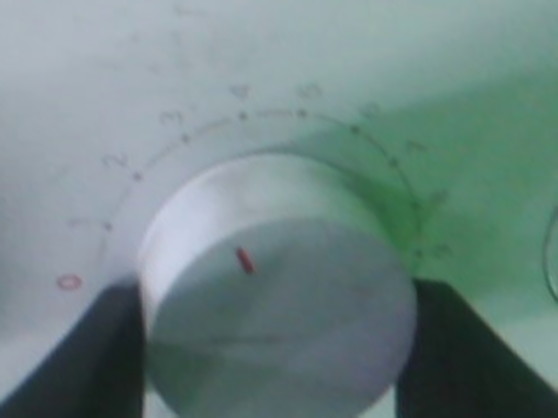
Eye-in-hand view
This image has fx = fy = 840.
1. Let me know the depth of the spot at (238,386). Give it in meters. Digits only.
0.113
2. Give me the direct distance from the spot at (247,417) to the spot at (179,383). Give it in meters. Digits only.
0.011
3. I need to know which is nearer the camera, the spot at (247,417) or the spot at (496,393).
spot at (496,393)
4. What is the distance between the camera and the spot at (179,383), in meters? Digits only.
0.111
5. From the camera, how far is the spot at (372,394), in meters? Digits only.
0.118
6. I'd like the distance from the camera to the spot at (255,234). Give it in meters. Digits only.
0.104
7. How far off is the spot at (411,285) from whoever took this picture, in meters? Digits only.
0.112
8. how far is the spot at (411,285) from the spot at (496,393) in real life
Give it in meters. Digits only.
0.022
